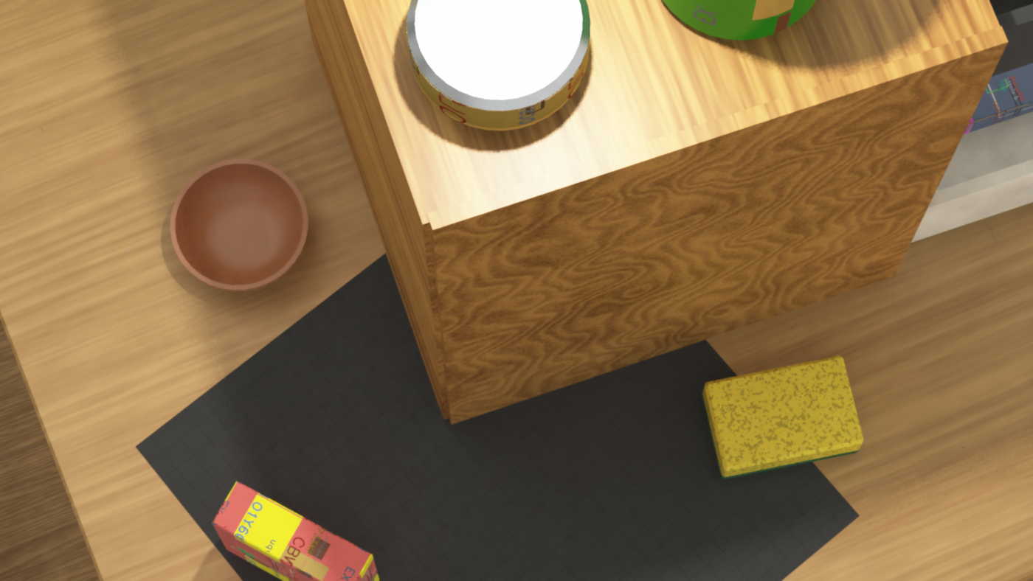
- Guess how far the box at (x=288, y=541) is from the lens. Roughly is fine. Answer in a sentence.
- The box at (x=288, y=541) has a depth from the camera of 147 cm.
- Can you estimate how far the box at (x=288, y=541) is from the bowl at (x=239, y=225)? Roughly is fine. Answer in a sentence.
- The straight-line distance between the bowl at (x=239, y=225) and the box at (x=288, y=541) is 23 cm.
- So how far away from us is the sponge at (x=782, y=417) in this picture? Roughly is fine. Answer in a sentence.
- From the viewpoint of this photo, the sponge at (x=782, y=417) is 155 cm away.
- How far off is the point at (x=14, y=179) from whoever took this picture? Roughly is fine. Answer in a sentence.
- In camera coordinates, the point at (x=14, y=179) has a depth of 162 cm.
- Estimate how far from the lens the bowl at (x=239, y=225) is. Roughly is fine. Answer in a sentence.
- The range from the camera to the bowl at (x=239, y=225) is 161 cm.
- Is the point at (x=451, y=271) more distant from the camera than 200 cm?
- nope
